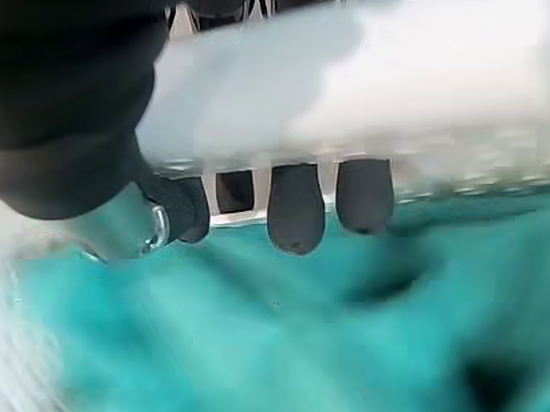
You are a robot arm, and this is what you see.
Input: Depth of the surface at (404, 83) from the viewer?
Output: 6 cm
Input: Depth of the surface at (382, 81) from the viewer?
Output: 6 cm
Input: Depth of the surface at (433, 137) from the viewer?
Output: 7 cm
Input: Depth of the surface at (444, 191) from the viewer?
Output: 14 cm
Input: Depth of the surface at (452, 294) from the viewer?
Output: 14 cm
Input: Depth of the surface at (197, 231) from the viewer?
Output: 10 cm
